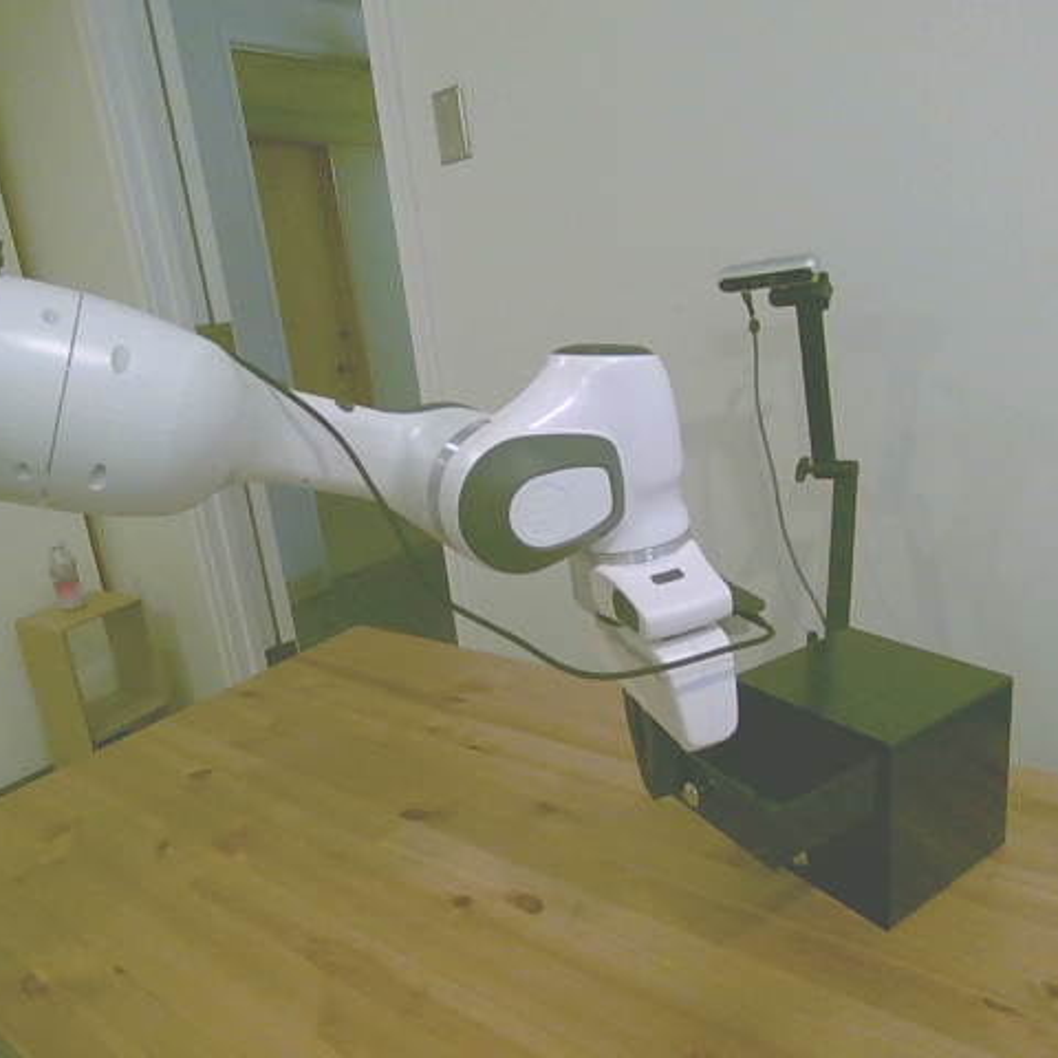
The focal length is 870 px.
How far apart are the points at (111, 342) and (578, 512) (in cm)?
26.9
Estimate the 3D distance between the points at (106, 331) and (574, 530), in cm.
27.4
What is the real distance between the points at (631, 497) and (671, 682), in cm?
11.9
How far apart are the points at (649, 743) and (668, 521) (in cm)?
18.1
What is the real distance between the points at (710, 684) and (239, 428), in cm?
32.1
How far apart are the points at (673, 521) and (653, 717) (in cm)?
15.2
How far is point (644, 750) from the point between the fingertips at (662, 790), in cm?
4.3
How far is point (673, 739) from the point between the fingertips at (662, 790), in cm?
5.6
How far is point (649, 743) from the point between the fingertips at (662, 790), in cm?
5.6
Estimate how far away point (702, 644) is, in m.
0.547
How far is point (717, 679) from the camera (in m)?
0.547
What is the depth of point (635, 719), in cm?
66.4
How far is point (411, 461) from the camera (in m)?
0.587
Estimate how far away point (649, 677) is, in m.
0.593
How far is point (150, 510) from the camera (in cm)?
44.2
